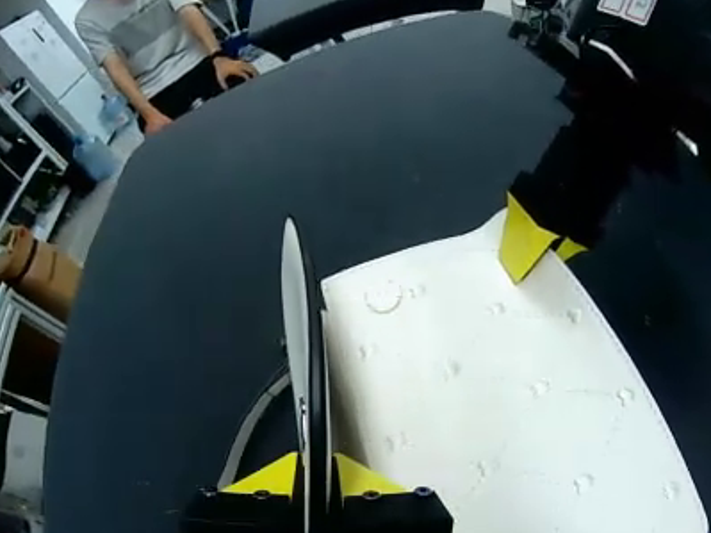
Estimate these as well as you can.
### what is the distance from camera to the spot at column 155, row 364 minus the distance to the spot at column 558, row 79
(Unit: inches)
-2.7

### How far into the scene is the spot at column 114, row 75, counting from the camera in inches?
40.8

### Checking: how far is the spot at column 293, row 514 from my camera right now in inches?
2.8

